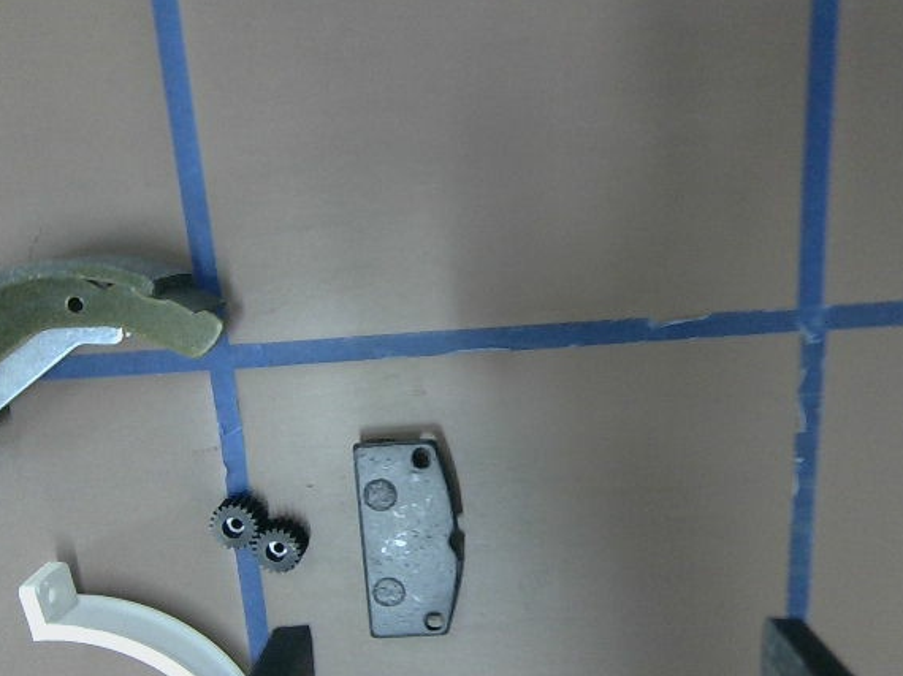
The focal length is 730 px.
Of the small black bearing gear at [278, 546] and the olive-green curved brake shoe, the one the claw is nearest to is the small black bearing gear.
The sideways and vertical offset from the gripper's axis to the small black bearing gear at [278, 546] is 9.9 cm left and 3.5 cm down.
